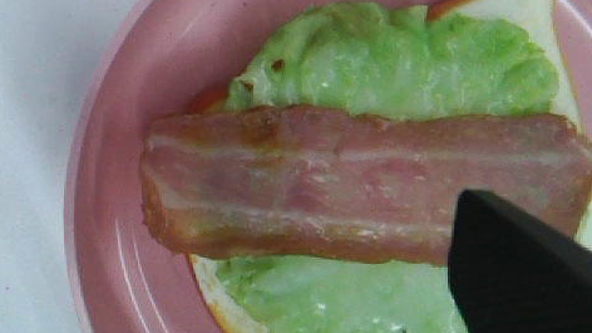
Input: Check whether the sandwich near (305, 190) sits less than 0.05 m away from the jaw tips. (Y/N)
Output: N
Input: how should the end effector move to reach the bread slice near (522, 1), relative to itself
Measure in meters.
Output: 0.095 m to the right; 0.026 m up; 0.082 m forward
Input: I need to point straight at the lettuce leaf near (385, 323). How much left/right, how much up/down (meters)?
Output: 0.051 m to the right; 0.062 m down
